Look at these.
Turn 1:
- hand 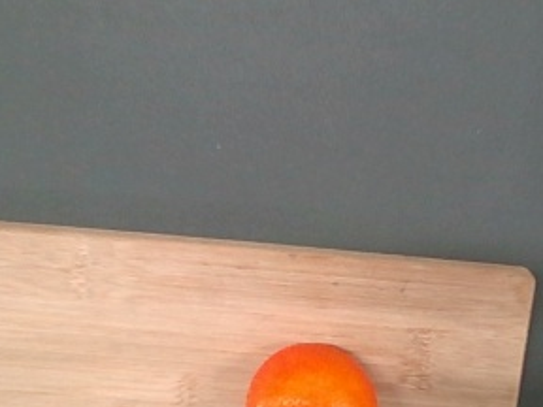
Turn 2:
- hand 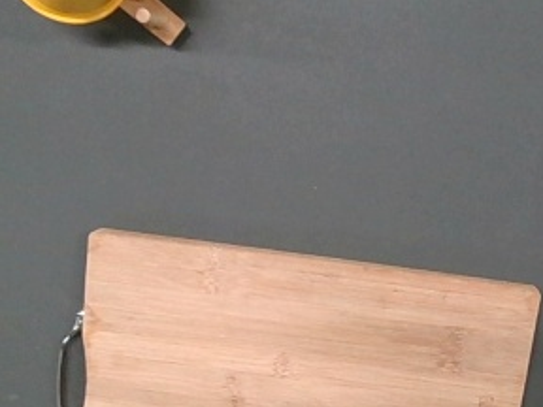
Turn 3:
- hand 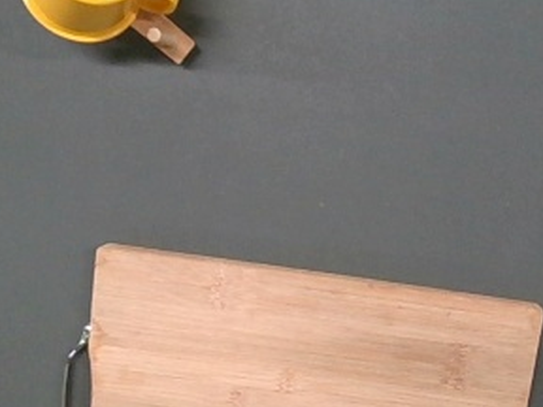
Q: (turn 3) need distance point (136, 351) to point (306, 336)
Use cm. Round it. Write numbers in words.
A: thirteen centimetres
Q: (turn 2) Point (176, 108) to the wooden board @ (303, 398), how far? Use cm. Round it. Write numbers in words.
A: twenty-three centimetres
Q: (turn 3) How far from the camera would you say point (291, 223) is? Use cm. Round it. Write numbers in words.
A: fifty-four centimetres
